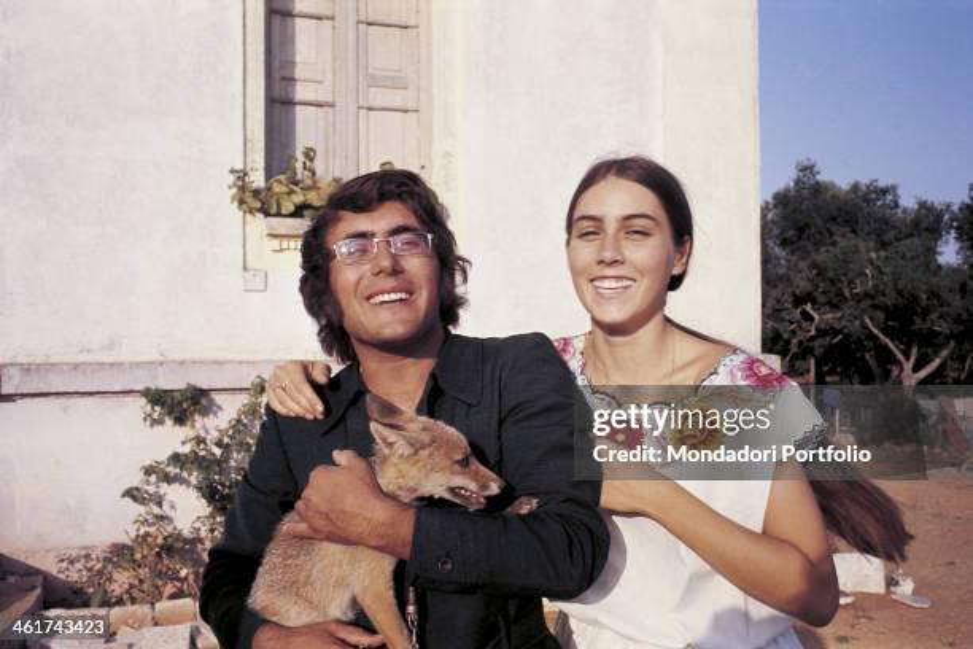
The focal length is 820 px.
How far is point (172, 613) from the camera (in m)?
5.141
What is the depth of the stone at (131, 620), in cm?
507.4
